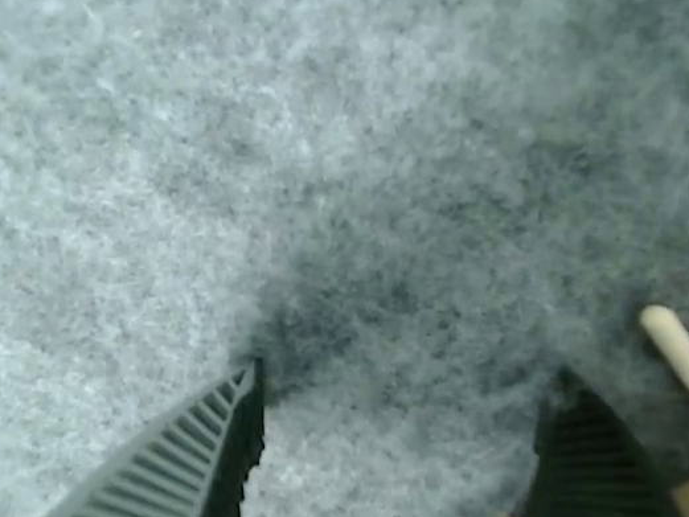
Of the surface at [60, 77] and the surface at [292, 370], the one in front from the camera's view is the surface at [60, 77].
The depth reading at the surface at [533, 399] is 120 millimeters.
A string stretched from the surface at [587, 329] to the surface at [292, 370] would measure 56 millimeters.
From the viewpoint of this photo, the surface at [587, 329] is 116 millimeters away.
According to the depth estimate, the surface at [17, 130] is 97 millimeters from the camera.
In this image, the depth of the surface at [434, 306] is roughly 113 millimeters.
